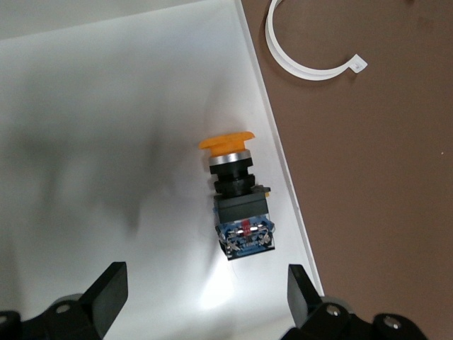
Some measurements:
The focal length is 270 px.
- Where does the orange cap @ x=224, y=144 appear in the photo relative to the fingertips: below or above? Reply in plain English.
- The orange cap @ x=224, y=144 appears above the fingertips in the photo.
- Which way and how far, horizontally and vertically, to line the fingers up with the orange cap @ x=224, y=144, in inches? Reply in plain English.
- Pointing the fingers straight at the orange cap @ x=224, y=144 calls for a shift of 0.3 inches right and 2.9 inches up.
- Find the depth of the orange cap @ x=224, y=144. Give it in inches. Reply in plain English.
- The orange cap @ x=224, y=144 appears at a camera distance of 7.5 inches.
